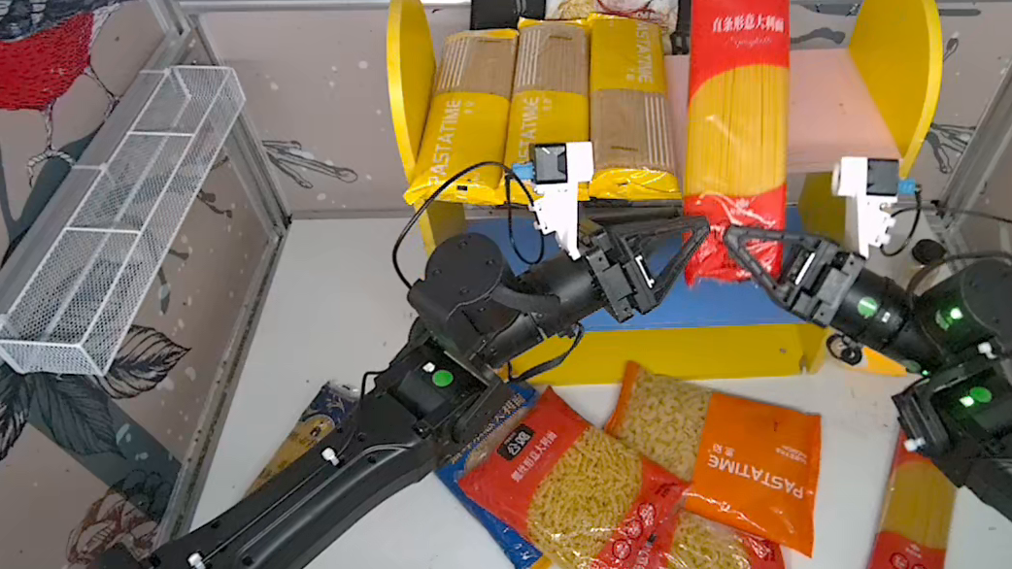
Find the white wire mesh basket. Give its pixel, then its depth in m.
(171, 143), 0.901 m
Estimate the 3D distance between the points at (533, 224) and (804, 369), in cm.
61.6
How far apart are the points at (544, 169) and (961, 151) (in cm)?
94.0
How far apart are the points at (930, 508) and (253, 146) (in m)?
1.129
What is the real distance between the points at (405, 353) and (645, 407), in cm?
46.2
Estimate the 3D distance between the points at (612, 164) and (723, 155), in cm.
12.4
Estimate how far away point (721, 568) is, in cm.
82.0
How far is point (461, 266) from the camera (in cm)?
49.1
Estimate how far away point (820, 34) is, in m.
1.031
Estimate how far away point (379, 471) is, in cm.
48.2
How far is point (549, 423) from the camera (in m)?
0.909
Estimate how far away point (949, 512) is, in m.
0.878
